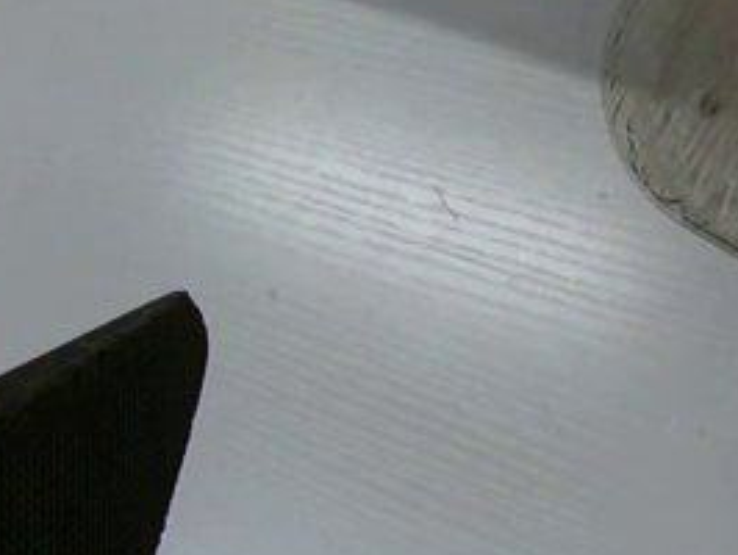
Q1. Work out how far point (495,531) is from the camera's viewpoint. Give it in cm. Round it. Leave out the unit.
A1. 36

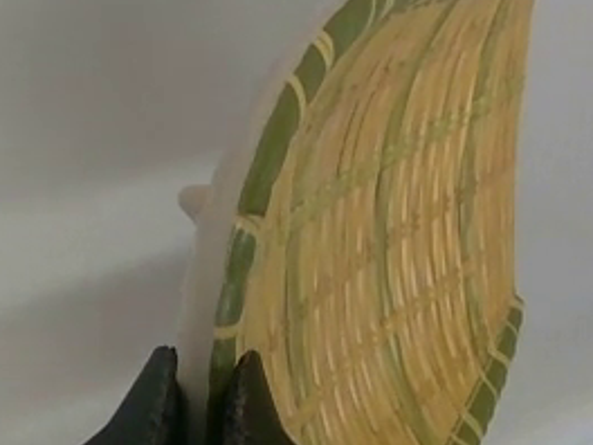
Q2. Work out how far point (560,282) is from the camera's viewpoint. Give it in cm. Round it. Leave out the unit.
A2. 52

